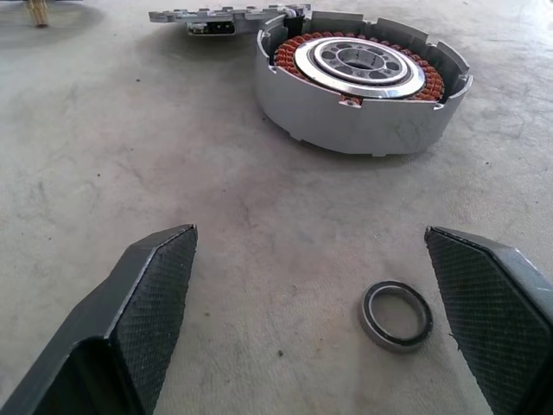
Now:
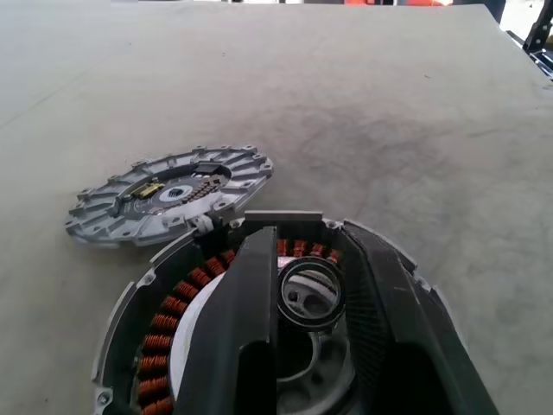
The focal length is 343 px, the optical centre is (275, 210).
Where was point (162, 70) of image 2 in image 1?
out of view
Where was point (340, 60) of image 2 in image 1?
out of view
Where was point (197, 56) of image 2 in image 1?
out of view
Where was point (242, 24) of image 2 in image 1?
out of view
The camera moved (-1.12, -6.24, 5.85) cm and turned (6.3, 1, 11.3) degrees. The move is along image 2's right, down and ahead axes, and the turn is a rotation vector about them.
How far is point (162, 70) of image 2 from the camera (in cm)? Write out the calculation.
In image 1: out of view, so can't triangulate
Depth by eye ~ 29.0 cm
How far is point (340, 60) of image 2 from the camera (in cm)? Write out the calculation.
In image 1: out of view, so can't triangulate
Depth by eye ~ 29.7 cm
